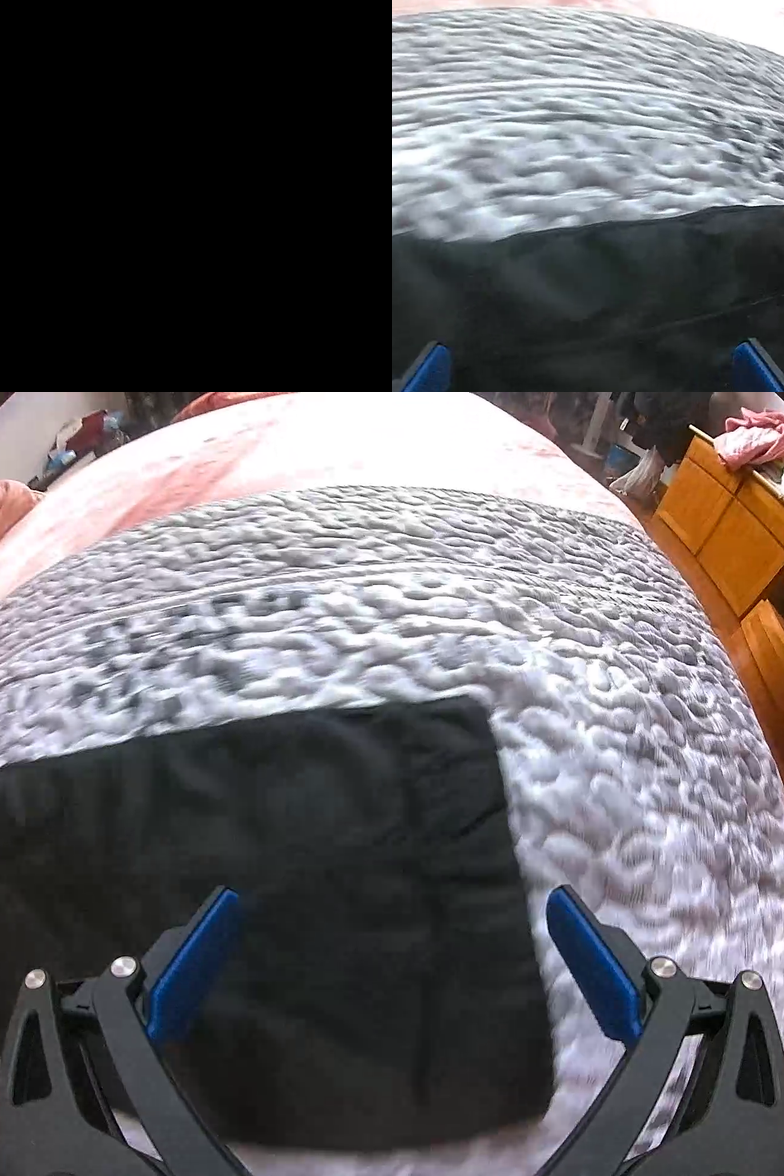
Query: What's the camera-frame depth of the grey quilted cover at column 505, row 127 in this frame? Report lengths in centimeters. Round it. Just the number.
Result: 24
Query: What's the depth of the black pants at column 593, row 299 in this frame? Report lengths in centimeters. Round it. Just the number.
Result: 16
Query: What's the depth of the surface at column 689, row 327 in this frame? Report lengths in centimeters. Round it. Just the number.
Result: 16
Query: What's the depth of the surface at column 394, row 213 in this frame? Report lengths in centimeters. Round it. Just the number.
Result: 19
